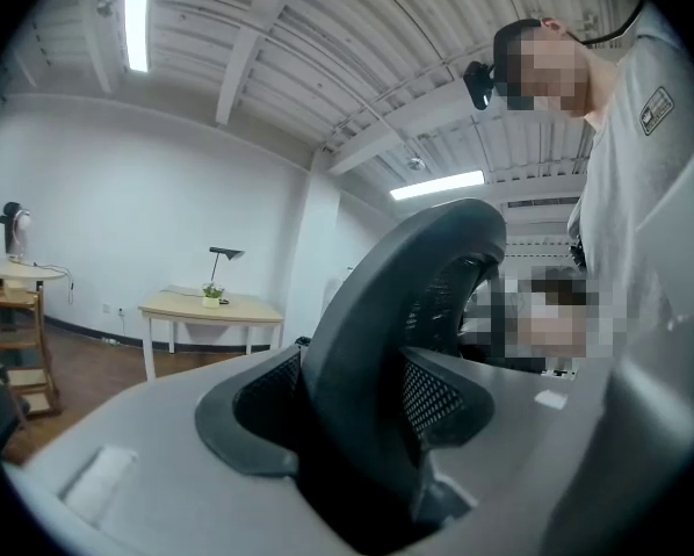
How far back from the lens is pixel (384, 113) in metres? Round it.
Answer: 1.5 m.
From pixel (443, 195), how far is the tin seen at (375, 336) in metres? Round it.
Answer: Tin not visible.
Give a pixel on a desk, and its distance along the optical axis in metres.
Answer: (209, 311), 1.0 m
